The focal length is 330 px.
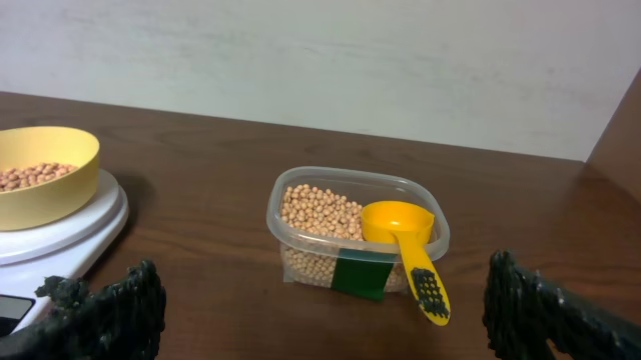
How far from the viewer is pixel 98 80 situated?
0.56m

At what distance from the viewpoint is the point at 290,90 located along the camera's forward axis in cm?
58.6

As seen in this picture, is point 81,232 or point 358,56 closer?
point 81,232

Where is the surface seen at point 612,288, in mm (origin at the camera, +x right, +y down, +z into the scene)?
(325, 122, 355)

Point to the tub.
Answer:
[351,235]

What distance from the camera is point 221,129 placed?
0.57m

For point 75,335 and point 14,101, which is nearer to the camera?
point 75,335

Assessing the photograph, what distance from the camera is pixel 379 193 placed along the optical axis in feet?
1.14

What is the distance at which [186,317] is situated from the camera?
259 mm

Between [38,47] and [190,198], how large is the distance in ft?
1.37

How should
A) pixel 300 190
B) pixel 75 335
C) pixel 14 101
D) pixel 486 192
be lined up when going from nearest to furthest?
pixel 75 335
pixel 300 190
pixel 486 192
pixel 14 101

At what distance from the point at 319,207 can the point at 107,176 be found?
230 millimetres

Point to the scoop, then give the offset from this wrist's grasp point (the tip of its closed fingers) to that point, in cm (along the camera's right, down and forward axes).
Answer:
(406,241), offset (7.0, 1.5, 16.2)

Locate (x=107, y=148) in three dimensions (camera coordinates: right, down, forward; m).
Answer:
(-0.306, -0.044, 0.470)

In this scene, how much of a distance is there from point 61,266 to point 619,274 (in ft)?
1.89

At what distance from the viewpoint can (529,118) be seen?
2.085 ft

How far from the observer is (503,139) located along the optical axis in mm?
658

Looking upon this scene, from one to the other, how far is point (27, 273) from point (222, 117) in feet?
1.33

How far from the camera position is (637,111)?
593 mm
